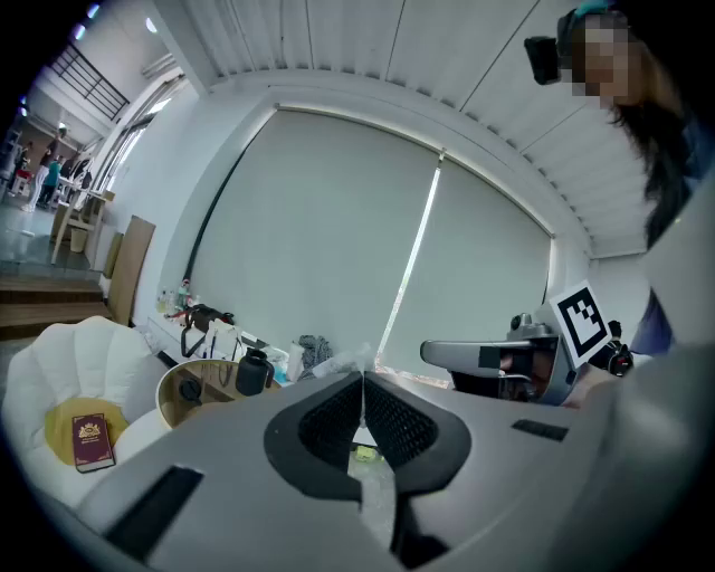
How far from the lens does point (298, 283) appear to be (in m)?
1.15

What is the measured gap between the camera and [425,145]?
1235mm

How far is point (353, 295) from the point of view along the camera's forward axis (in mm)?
1165

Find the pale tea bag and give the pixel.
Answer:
(341, 362)

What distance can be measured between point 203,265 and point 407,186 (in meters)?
1.83

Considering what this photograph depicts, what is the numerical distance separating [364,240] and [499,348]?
1.13 m

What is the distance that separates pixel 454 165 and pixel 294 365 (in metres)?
2.12

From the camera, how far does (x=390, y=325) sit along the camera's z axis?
1.18m

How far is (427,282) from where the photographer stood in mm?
1216

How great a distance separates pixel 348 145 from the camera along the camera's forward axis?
1.20m

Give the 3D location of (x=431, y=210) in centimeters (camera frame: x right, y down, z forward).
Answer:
(58.1, -62.1, 123.4)

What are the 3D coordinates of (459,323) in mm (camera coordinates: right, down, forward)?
(802, 290, 1227)

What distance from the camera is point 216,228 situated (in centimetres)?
114.6

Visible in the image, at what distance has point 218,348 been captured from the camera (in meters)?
0.89

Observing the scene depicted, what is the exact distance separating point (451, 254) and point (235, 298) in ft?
5.71
